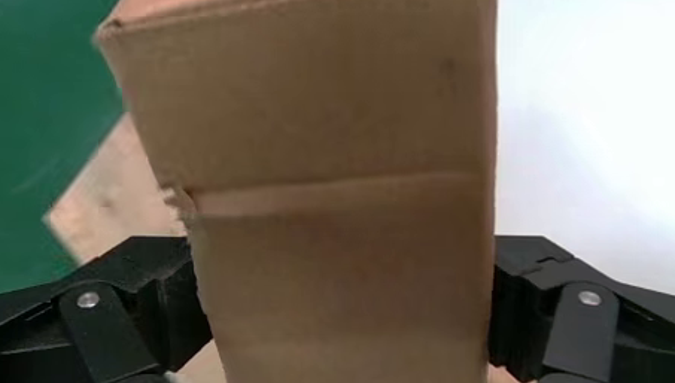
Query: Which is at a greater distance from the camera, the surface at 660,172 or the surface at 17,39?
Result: surface at 660,172
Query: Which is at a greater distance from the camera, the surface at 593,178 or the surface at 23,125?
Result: surface at 593,178
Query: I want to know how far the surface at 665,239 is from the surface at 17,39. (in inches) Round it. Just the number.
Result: 21
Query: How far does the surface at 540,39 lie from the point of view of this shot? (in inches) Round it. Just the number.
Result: 21
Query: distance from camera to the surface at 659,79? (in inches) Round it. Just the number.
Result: 21
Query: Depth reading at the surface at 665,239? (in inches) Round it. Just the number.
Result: 22
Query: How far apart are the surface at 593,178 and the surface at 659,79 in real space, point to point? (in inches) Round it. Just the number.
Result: 4
